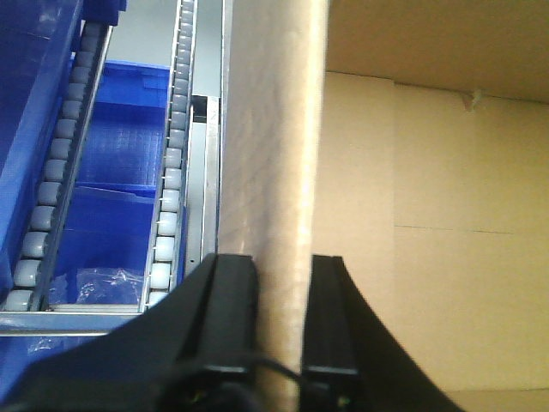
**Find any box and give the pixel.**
[446, 215]

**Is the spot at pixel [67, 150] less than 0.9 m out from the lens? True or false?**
True

